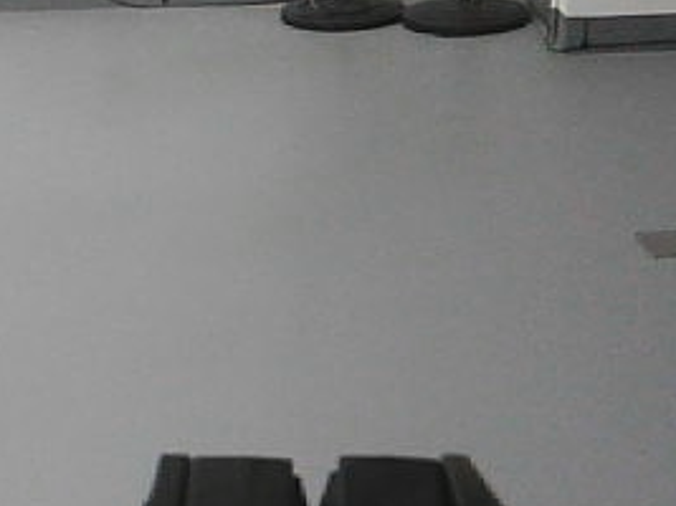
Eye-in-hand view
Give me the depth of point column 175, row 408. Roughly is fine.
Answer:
6 feet, roughly.
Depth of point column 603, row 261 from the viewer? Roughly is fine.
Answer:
7 feet, roughly.
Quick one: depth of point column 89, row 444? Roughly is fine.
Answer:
Roughly 6 feet from the viewpoint.
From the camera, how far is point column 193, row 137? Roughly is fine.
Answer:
Maybe 10 feet.
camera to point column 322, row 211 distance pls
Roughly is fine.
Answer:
I'd say 8 feet.
